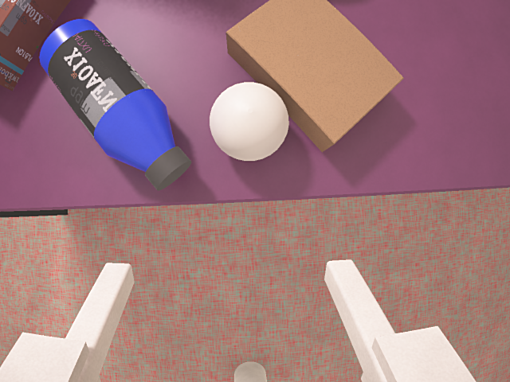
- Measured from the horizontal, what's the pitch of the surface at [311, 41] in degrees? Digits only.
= 0
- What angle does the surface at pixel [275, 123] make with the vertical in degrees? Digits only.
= 50
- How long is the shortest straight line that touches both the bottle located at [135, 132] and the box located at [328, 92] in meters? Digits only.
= 0.065
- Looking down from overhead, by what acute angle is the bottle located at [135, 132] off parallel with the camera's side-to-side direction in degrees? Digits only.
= 49
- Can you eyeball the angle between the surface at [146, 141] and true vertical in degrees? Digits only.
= 63
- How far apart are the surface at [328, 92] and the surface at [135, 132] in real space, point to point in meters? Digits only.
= 0.129
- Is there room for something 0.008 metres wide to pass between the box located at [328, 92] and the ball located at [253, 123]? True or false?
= false
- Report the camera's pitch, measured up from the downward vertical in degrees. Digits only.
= 3
